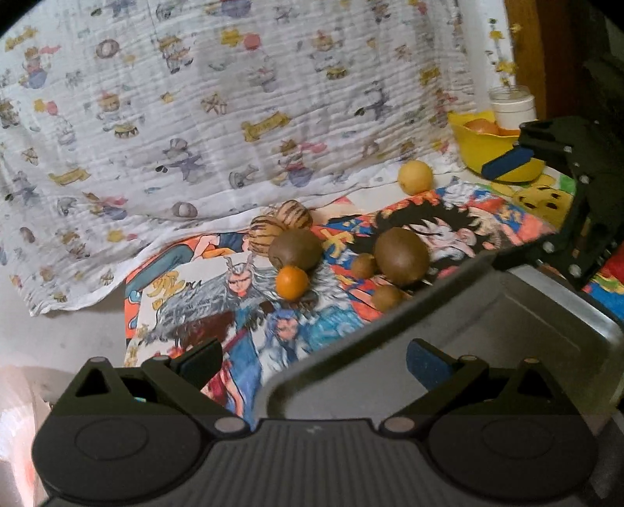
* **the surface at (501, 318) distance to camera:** 0.226 metres
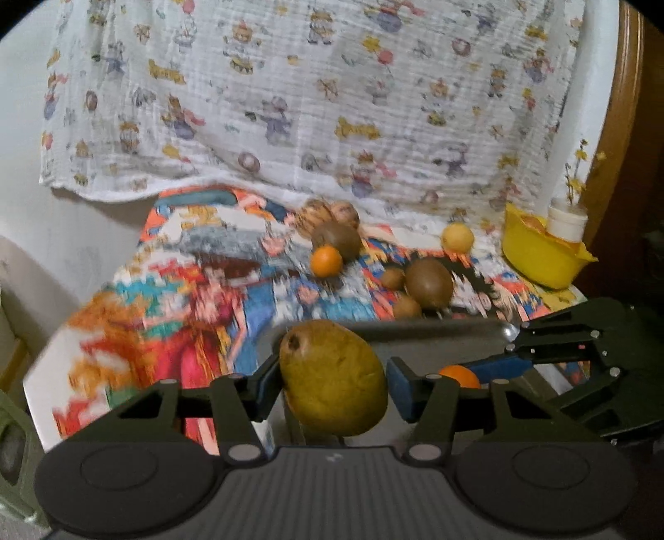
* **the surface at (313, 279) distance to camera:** 0.333 metres
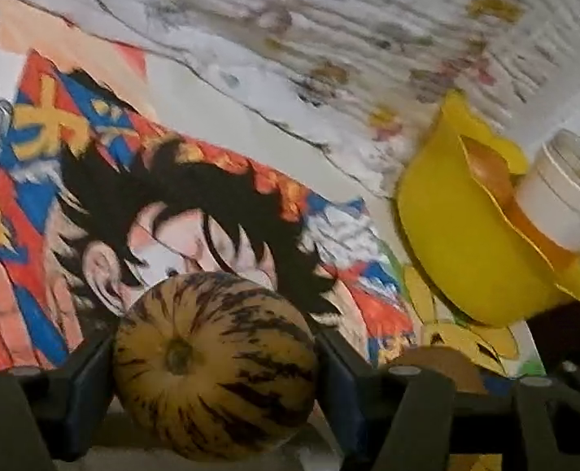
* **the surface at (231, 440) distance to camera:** 0.129 metres
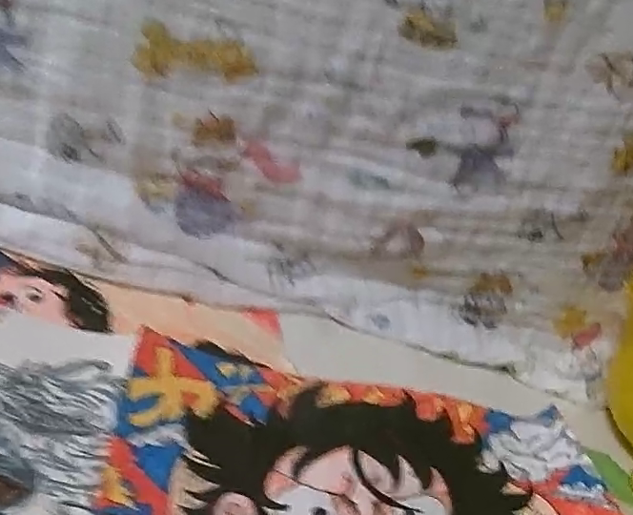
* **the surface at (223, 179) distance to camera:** 0.430 metres
